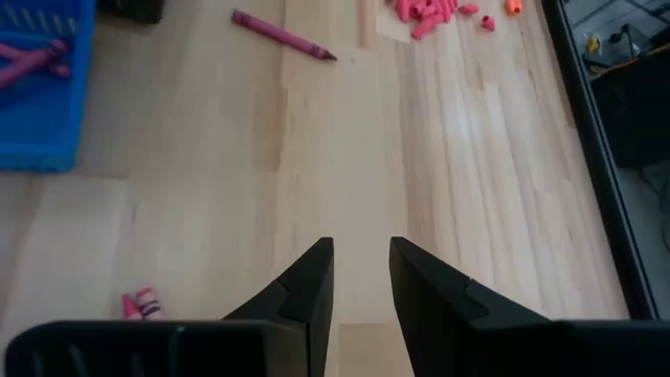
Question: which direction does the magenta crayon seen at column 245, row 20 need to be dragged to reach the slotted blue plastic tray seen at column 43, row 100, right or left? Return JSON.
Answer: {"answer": "left"}

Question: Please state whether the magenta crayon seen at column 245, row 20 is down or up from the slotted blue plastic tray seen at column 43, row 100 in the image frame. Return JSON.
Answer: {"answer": "up"}

